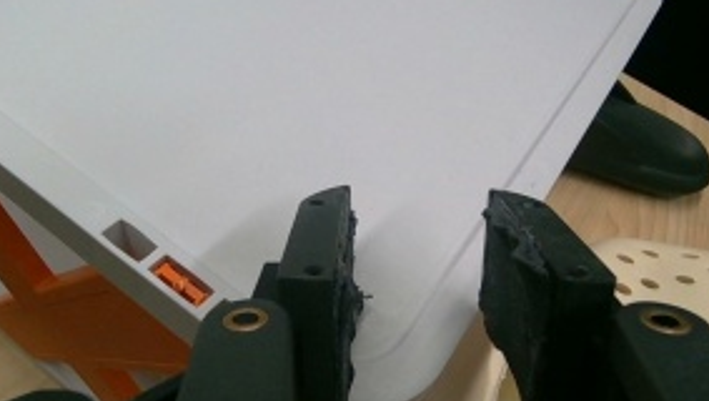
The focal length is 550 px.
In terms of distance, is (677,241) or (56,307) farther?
(677,241)

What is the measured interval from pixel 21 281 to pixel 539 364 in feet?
0.488

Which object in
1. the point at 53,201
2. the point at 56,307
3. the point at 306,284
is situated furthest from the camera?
the point at 56,307

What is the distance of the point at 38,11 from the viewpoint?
0.477 ft

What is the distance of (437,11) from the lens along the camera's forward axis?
0.621 ft

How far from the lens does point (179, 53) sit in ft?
0.482

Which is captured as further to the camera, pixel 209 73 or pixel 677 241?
pixel 677 241

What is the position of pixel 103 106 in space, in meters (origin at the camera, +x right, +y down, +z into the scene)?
(-0.058, -0.022, 0.129)

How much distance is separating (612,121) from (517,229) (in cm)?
36.7

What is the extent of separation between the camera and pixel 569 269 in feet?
0.242

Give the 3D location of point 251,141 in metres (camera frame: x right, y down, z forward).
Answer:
(-0.025, -0.014, 0.132)

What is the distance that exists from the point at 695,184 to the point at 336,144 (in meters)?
0.373

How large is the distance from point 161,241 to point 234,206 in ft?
0.059

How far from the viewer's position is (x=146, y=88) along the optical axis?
0.136m

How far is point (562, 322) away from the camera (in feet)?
0.238

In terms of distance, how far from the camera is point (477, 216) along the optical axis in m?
0.131

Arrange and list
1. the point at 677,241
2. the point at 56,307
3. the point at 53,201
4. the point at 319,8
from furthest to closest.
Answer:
1. the point at 677,241
2. the point at 319,8
3. the point at 56,307
4. the point at 53,201

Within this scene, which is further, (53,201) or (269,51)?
(269,51)

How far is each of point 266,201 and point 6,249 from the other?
0.082 m

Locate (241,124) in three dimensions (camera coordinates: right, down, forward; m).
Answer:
(-0.028, -0.019, 0.135)

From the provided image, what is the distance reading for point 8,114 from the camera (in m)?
0.121

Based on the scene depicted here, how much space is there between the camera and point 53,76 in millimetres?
132

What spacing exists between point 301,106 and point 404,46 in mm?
47
